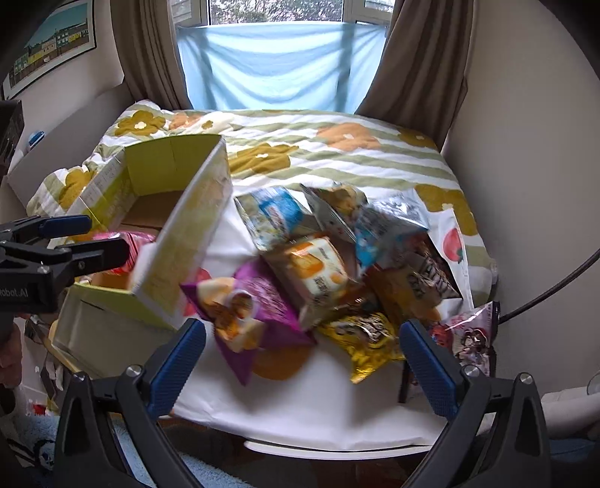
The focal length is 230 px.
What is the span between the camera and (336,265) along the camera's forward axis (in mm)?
282

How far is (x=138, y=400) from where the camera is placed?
49 mm

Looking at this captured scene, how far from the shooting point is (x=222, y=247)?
1.152ft

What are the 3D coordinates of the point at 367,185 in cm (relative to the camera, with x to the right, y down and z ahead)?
(23.2, -24.4, 75.3)

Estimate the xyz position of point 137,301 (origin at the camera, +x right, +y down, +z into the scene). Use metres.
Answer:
(-0.161, 0.045, 0.182)

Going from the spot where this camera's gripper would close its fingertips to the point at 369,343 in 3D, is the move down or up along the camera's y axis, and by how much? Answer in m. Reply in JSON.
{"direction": "down", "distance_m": 0.056}

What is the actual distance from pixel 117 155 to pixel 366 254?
50.0cm

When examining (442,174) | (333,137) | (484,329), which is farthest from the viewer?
(333,137)

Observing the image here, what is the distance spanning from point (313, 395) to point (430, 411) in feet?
0.515

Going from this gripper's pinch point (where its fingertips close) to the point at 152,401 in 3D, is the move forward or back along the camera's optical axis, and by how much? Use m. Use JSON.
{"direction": "back", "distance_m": 0.073}

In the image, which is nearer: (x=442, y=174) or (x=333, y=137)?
(x=442, y=174)

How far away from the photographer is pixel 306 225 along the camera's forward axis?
0.326 meters

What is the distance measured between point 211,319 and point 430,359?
22.4 cm

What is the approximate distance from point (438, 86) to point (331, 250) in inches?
52.49

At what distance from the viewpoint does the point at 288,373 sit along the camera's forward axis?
0.250 meters

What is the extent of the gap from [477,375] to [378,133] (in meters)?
1.173

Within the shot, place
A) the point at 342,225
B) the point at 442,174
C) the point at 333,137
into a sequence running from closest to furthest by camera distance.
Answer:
the point at 342,225
the point at 442,174
the point at 333,137

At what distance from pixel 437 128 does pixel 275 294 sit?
4.697ft

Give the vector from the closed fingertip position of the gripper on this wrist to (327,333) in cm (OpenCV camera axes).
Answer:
(3.1, 5.9, 13.9)

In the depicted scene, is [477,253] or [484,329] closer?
[484,329]

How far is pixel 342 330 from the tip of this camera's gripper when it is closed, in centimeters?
14.2

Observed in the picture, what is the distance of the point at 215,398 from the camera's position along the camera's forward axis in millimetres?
222

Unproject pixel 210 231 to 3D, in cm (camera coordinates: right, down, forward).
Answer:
(-14.5, -3.9, 34.6)

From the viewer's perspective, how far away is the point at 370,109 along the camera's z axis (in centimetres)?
111.6

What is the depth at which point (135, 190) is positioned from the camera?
0.401m

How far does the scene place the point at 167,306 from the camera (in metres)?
0.233

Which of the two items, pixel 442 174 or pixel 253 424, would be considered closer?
pixel 253 424
